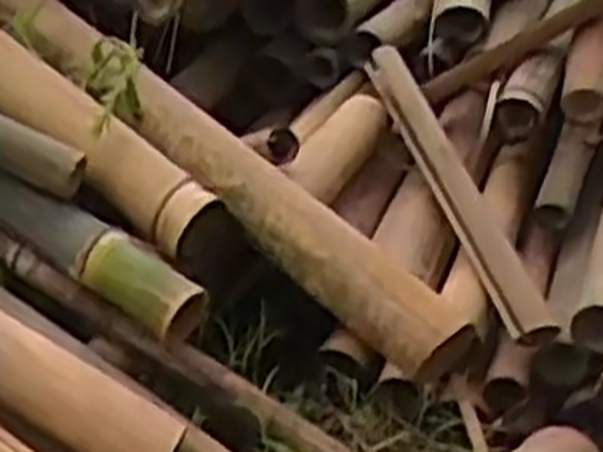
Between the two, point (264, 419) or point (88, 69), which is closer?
point (264, 419)

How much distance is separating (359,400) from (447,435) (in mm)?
84

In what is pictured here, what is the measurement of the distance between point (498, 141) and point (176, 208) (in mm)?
374

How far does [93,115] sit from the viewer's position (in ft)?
3.243

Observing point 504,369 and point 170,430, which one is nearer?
point 170,430

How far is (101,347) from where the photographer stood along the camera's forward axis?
37.82 inches

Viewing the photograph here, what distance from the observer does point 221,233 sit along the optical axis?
96.3 centimetres

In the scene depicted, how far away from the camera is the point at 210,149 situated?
101.3 cm

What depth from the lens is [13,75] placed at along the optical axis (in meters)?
1.050

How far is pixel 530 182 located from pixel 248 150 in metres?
0.303

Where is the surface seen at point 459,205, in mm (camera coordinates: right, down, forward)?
(148, -19, 1094)

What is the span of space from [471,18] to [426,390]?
1.638 feet

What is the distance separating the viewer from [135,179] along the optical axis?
3.311 ft

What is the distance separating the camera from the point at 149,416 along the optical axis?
867mm

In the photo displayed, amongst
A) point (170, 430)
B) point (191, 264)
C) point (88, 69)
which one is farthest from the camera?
point (88, 69)

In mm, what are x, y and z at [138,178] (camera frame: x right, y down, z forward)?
(-143, -42, 1008)

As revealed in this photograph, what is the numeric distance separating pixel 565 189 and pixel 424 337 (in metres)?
0.331

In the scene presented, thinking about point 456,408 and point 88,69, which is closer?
point 456,408

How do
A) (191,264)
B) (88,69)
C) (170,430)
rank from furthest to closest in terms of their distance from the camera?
(88,69)
(191,264)
(170,430)

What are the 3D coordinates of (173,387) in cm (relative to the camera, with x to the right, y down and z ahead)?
(-10.5, 13.3, 94.1)

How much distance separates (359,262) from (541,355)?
18.3 cm

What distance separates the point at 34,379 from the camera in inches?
33.47

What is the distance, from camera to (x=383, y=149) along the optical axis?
116.4cm
